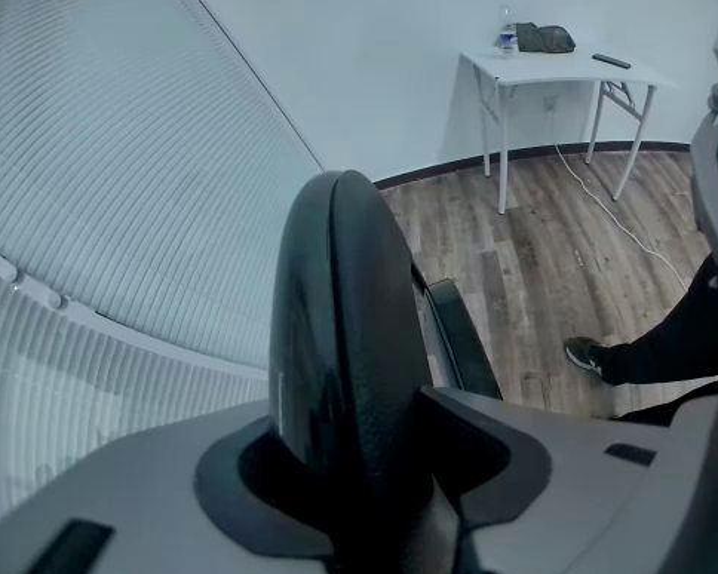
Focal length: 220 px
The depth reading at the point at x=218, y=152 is 64 cm.
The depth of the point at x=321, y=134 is 124 cm.
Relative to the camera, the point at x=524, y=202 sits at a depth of 108 cm.
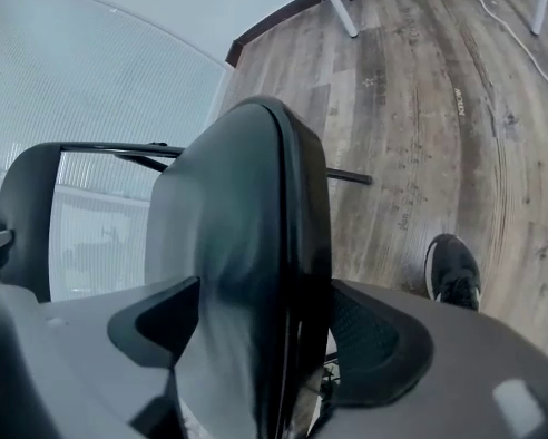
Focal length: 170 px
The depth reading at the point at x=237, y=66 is 97 cm.
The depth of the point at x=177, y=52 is 67 cm.
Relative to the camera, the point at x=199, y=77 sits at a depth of 84 cm.
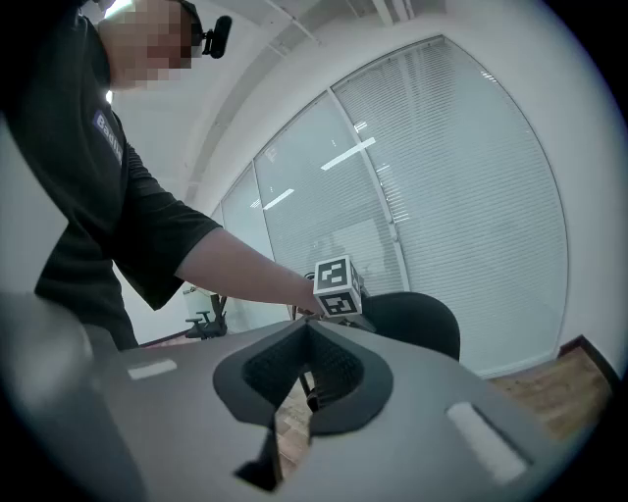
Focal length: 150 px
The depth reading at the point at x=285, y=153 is 124 cm.
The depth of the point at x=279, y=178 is 132 cm.
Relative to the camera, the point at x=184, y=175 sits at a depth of 228 cm.
